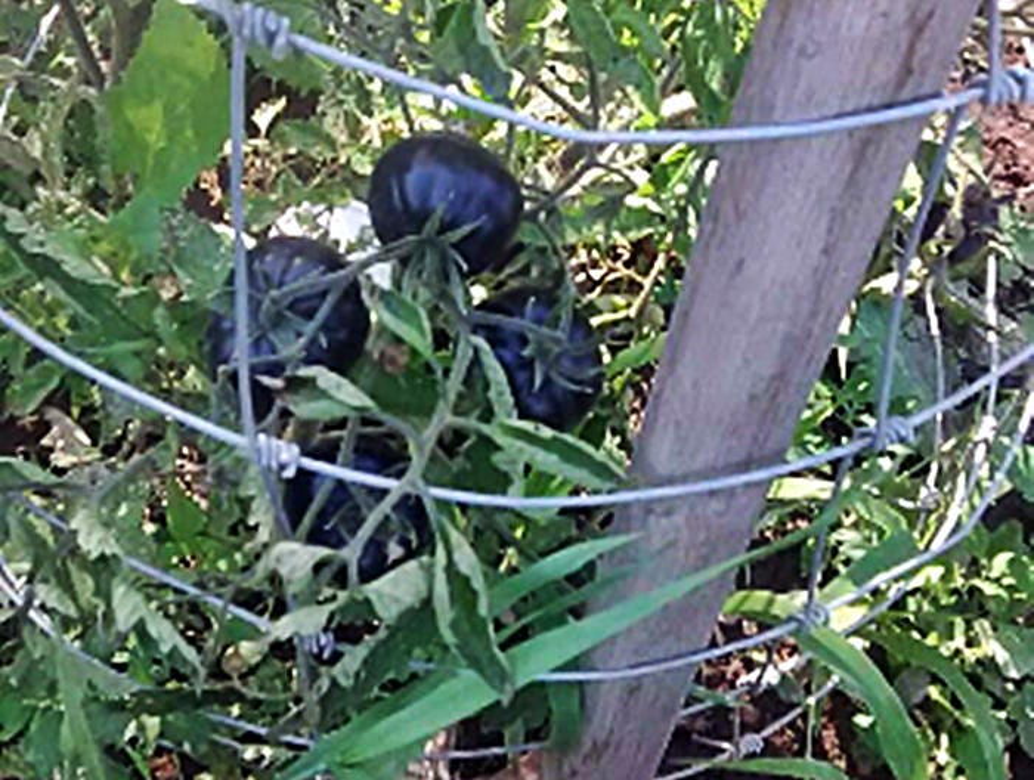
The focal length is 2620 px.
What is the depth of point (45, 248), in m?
1.016
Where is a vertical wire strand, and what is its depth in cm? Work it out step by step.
Position in the image: (903, 274)
Endpoints: (873, 445), (959, 108)
Apparent size = √((959 - 873)² + (445 - 108)²) = 348 px
Physical size ≈ 12.9 cm
Depth = focal length · physical size / apparent size = 2620 · 12.9 / 348 = 97.1 cm
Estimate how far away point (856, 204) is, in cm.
93.0
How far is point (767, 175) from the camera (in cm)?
92.3
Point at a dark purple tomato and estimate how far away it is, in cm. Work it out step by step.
Position in the image: (291, 313)
Endpoints: (213, 375), (343, 265)
Apparent size = √((343 - 213)² + (375 - 265)²) = 170 px
Physical size ≈ 6.5 cm
Depth = focal length · physical size / apparent size = 2620 · 6.5 / 170 = 100.2 cm
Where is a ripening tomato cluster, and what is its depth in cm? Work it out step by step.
Position in the image: (341, 333)
Endpoints: (293, 523), (501, 164)
Apparent size = √((501 - 293)² + (523 - 164)²) = 415 px
Physical size ≈ 15.9 cm
Depth = focal length · physical size / apparent size = 2620 · 15.9 / 415 = 100.4 cm
